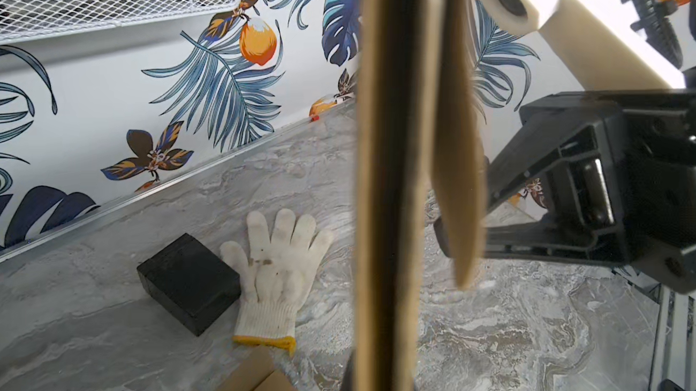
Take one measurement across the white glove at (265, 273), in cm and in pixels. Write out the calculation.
True span ≈ 20.5 cm
Opposite edges: (241, 343), (288, 209)
Span in the image = √((288 − 241)² + (343 − 209)²) = 142 px
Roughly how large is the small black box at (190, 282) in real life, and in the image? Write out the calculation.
True span ≈ 10.9 cm
Opposite edges: (158, 253), (223, 311)
Span in the image = √((223 − 158)² + (311 − 253)²) = 87 px
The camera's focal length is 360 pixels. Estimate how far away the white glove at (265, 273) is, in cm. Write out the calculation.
Distance from the camera = focal length × true span ÷ span in the image = 360 × 20.5 ÷ 142 = 52.0 cm
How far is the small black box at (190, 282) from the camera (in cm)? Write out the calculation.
Distance from the camera = focal length × true span ÷ span in the image = 360 × 10.9 ÷ 87 = 45.1 cm
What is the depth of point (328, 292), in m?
0.512
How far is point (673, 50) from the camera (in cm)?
16.2
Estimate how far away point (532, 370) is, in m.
0.497
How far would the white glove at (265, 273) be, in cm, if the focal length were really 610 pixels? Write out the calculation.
Distance from the camera = focal length × true span ÷ span in the image = 610 × 20.5 ÷ 142 = 88.1 cm
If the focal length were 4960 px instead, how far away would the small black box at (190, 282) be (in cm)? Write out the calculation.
Distance from the camera = focal length × true span ÷ span in the image = 4960 × 10.9 ÷ 87 = 621.4 cm
